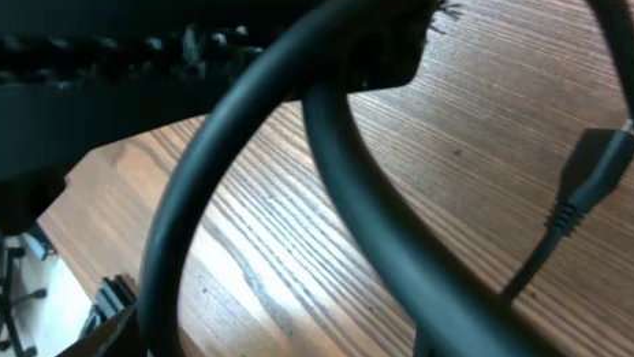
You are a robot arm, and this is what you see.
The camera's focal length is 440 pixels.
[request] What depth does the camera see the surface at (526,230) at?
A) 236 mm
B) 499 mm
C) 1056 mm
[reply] A)
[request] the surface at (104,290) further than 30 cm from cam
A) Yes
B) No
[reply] A)
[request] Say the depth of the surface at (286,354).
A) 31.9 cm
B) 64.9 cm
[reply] A)
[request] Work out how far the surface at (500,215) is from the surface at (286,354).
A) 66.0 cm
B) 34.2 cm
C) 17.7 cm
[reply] C)
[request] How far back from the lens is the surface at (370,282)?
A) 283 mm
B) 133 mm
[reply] A)
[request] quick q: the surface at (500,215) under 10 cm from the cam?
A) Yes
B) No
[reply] B)
